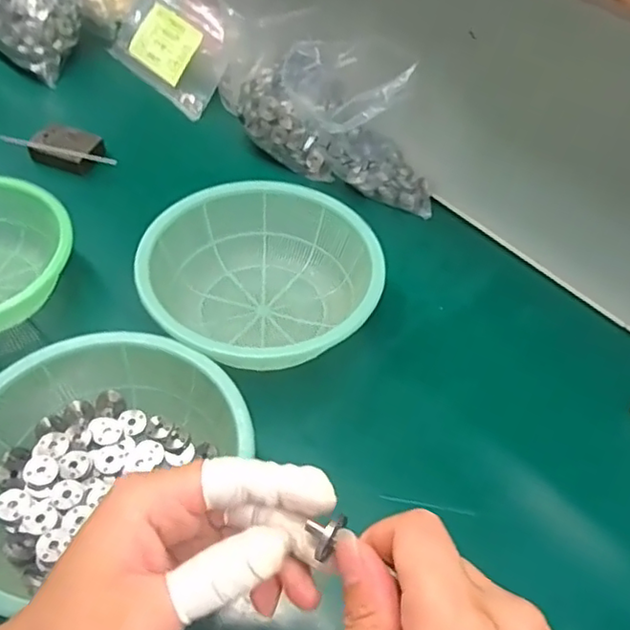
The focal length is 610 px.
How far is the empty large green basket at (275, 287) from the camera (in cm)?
49.5
